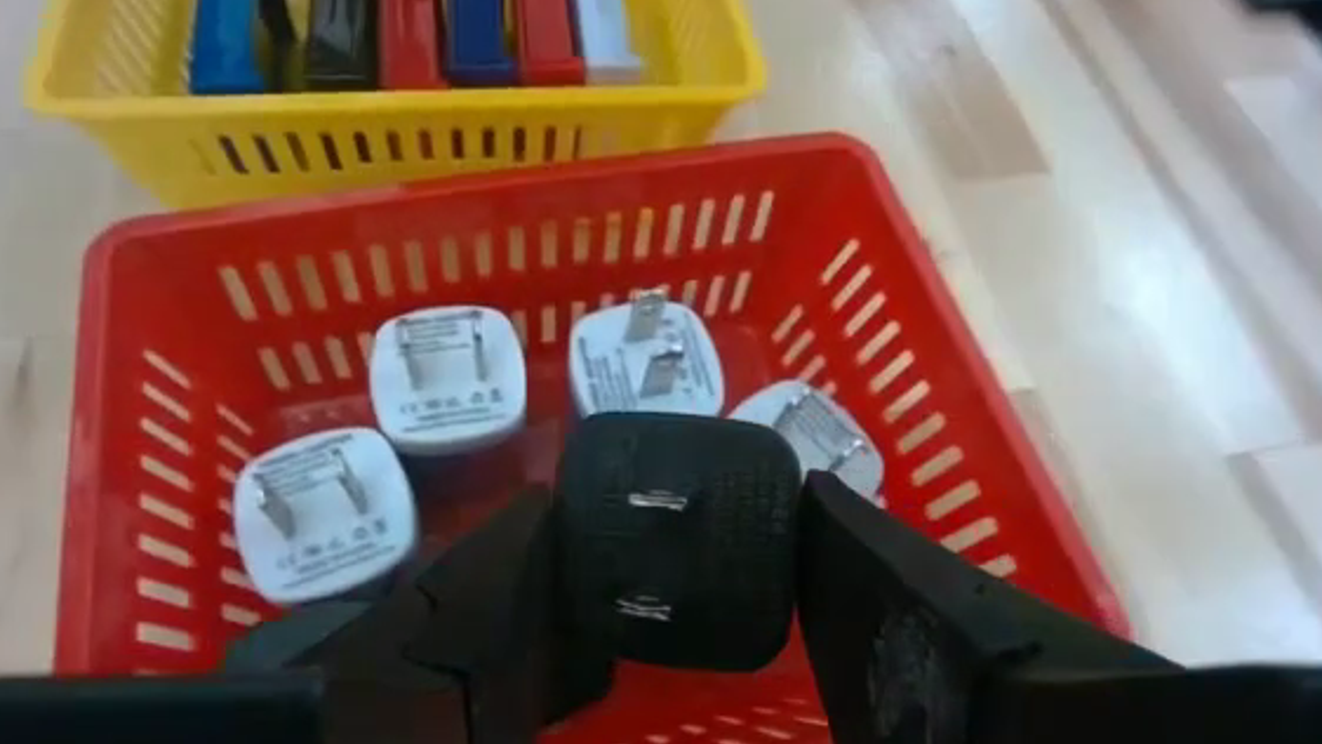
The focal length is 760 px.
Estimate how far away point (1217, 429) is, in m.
0.20
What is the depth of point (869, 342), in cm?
16.3
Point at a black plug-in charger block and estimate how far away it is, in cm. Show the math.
Pixel: (678, 486)
Edges: (669, 665), (682, 418)
Apparent size = √((682 − 669)² + (665 − 418)²) = 247 px
True size ≈ 3.1 cm
Depth = focal length × true size / apparent size = 760 × 3.1 / 247 = 9.5 cm
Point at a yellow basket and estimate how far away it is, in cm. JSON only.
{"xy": [217, 151], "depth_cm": 16.1}
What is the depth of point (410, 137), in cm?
16.2
